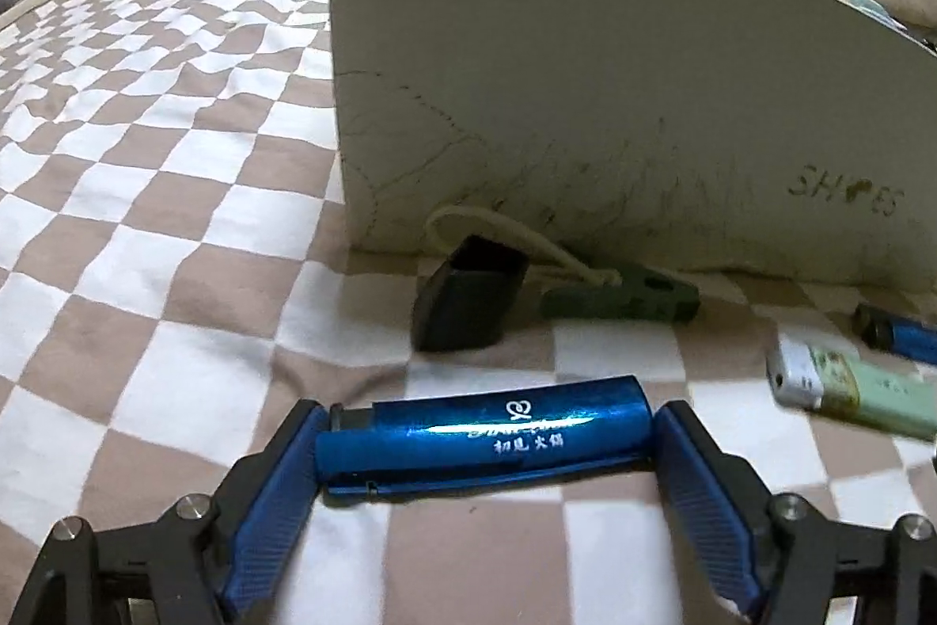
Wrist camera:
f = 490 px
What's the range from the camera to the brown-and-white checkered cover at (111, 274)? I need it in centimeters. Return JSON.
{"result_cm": 12.6}

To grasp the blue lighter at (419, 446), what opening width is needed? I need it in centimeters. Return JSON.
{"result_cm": 2.1}

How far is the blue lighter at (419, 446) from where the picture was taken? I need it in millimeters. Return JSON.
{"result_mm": 99}

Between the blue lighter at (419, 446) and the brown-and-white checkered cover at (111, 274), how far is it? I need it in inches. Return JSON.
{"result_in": 4.7}

